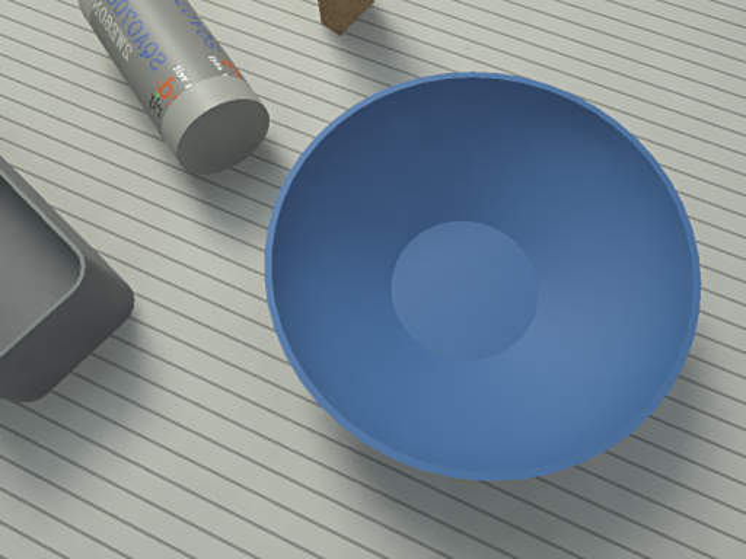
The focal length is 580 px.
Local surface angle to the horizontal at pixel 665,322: 56 degrees
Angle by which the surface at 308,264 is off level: 47 degrees
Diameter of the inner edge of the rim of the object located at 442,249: 16.1 cm
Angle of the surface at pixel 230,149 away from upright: 0 degrees
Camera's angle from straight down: 18 degrees
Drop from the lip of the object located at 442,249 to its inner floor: 4.6 cm
